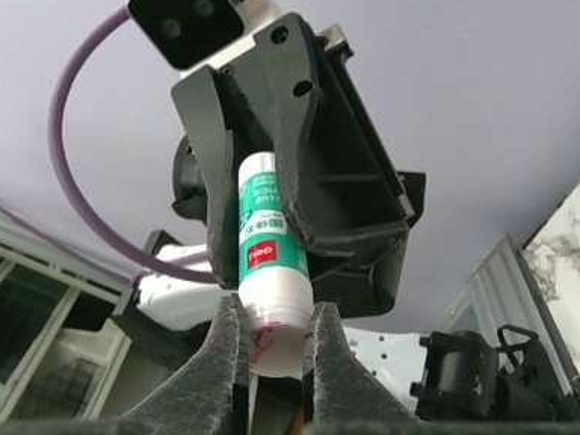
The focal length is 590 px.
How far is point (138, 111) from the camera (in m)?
0.72
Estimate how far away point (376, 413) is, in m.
0.08
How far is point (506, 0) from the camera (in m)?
0.65
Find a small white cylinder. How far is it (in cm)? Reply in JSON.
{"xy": [275, 286], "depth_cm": 14.6}
